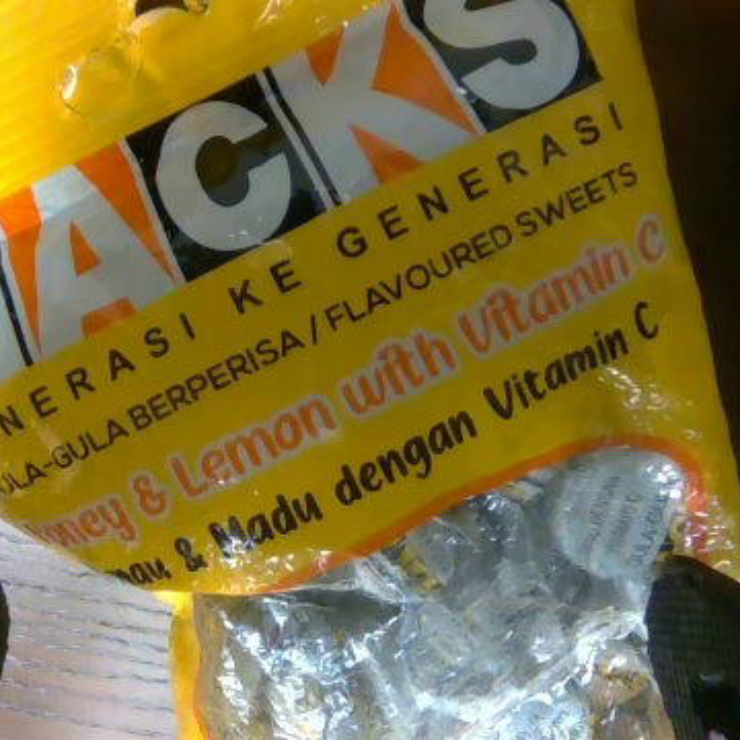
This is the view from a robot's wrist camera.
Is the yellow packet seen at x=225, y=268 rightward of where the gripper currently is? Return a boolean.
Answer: False
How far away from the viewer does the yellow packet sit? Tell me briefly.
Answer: 7.5 centimeters.
